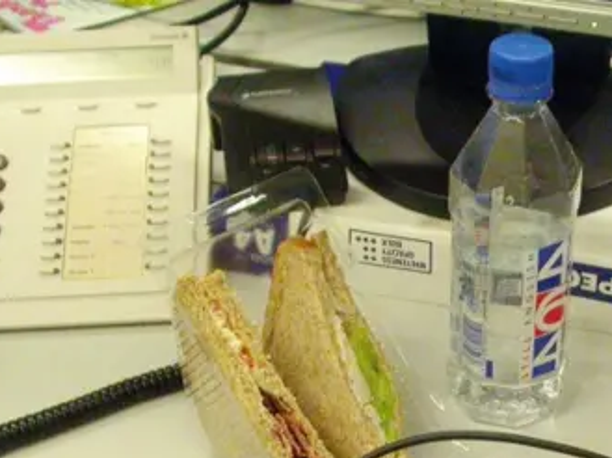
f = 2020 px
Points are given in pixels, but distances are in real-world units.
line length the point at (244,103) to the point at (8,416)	236 millimetres
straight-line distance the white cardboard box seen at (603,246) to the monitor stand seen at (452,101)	156 millimetres
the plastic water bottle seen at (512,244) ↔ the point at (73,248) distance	276 millimetres
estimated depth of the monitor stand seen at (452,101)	1264 millimetres
